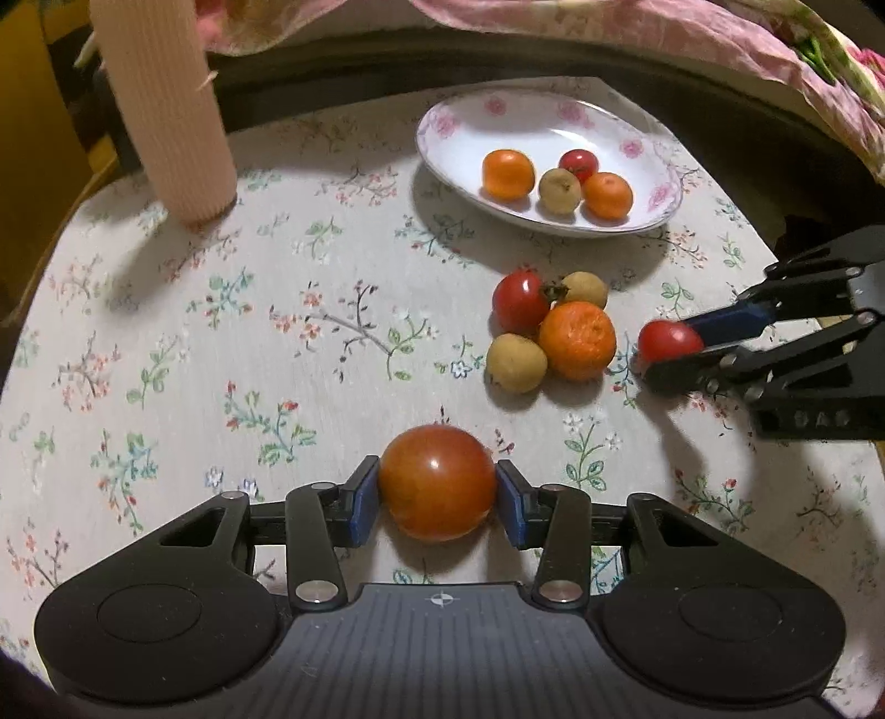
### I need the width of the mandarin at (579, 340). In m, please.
0.034m

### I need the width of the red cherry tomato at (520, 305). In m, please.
0.025m

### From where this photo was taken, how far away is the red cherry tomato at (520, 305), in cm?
18.2cm

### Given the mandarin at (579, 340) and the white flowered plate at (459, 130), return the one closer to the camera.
the mandarin

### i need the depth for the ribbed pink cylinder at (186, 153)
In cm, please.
18.5cm

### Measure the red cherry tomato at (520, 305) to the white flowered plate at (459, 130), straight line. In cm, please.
16.7cm

